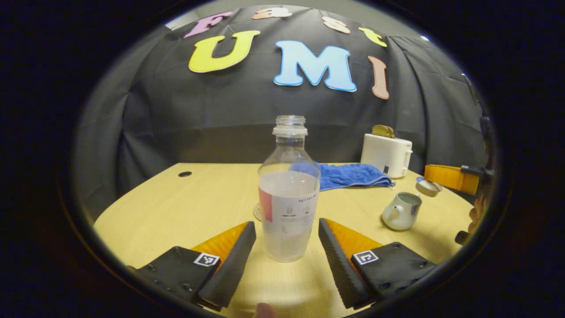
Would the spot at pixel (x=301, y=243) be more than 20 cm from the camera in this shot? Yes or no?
No

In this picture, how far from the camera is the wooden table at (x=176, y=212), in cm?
23.5 cm

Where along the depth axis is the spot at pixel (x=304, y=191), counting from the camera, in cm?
11.3 cm

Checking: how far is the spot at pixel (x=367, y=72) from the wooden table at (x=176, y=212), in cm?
100.5 cm

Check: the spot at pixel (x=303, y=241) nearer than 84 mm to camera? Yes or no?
No

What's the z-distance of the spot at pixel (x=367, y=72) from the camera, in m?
0.499 m

